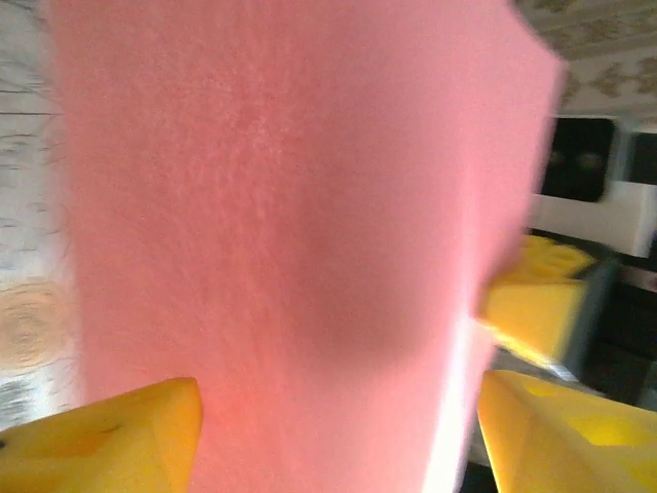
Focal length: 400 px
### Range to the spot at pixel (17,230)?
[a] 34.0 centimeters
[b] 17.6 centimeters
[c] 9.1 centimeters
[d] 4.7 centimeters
b

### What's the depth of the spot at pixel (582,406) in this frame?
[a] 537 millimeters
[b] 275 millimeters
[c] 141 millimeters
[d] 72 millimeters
d

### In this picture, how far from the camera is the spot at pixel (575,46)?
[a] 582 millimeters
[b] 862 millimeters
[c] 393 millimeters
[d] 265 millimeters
a

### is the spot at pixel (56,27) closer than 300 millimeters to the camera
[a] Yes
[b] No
a

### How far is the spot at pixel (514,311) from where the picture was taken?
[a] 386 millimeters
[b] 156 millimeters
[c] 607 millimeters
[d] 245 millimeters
b

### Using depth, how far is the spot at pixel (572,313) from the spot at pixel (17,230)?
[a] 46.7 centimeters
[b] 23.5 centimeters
b

